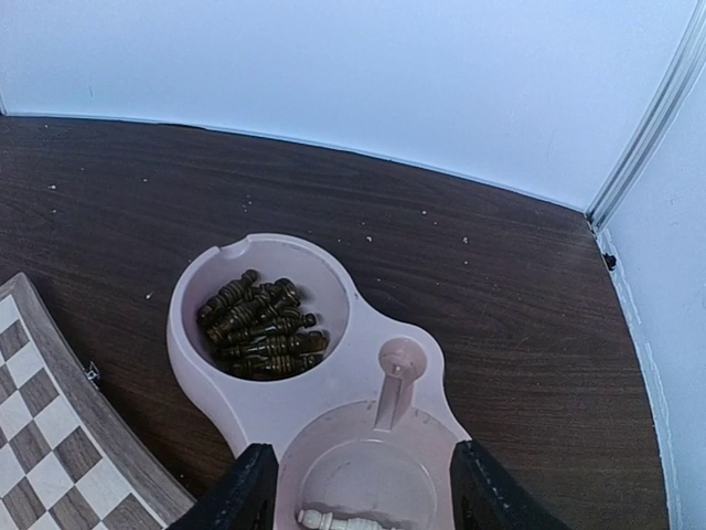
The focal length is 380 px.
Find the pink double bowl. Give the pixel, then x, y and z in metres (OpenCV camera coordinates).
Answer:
(343, 374), at (-0.009, 0.071, 0.230)

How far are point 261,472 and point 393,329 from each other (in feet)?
0.601

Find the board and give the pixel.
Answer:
(44, 454)

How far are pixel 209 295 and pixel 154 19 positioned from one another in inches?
16.52

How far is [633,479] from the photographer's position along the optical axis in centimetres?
24.0

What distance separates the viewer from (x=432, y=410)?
22.3cm

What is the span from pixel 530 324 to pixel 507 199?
0.211 meters

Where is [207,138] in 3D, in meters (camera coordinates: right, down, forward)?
(-0.210, -0.172, 0.475)

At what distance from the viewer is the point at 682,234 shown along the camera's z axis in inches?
14.11

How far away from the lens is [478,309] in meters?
0.349

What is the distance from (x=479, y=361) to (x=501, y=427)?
0.207ft

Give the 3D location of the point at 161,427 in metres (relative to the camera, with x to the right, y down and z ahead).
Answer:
(-0.142, 0.119, 0.227)

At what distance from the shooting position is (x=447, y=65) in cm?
42.2

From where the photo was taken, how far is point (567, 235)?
46.4cm

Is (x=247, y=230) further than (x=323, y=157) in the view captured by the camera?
No

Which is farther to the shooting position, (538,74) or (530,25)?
(538,74)

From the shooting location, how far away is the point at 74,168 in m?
0.395

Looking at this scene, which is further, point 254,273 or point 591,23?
point 591,23

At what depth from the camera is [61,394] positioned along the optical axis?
19.9 cm
